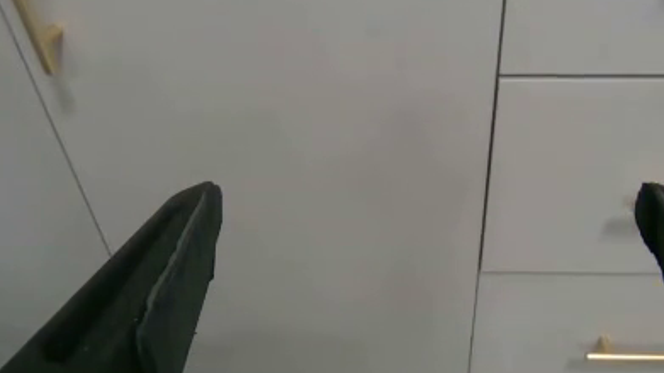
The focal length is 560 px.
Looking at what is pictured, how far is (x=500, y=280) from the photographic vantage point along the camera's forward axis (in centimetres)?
54.6

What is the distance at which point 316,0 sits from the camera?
41.6cm

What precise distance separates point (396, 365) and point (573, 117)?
362 mm

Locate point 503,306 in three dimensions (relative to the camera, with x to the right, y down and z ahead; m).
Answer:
(0.182, 0.126, 0.566)

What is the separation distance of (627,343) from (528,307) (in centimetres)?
13.1

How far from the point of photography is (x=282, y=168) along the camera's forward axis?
1.666 ft

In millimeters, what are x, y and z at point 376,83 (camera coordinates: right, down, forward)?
(37, -81, 446)

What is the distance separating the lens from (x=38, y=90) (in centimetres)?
50.4

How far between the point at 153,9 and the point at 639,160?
0.408m

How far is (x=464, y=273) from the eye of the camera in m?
0.547

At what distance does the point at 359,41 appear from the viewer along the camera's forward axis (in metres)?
0.428

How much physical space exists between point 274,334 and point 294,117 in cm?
28.7

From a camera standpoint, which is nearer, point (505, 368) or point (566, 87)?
point (566, 87)

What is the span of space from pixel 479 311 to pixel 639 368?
213mm

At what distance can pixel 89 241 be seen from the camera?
605 mm

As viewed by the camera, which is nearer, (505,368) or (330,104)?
(330,104)

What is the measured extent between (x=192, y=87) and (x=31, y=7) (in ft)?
0.404

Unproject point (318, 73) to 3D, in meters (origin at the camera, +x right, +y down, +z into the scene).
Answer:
(-0.009, -0.089, 0.449)

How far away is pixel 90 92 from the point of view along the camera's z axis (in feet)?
1.619

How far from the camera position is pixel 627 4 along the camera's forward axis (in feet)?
1.251
